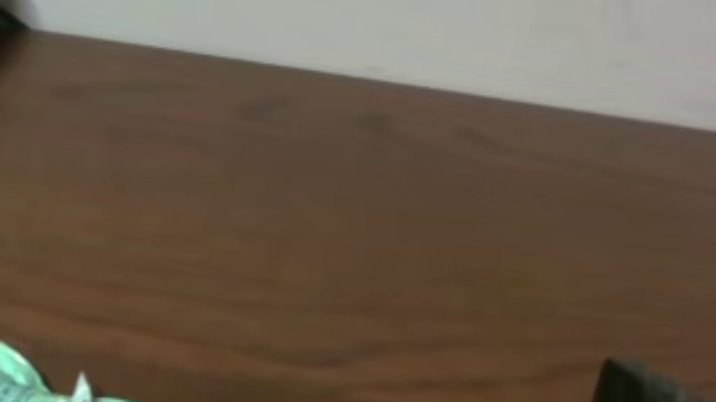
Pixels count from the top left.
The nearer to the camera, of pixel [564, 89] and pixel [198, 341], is pixel [198, 341].
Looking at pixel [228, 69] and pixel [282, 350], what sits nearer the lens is pixel [282, 350].
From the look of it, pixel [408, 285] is 40.8 centimeters from the camera.
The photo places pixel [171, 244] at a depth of 38.7 centimeters.
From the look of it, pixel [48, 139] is 44.1 centimeters from the camera.
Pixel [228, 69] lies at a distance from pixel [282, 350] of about 31.1 centimeters.
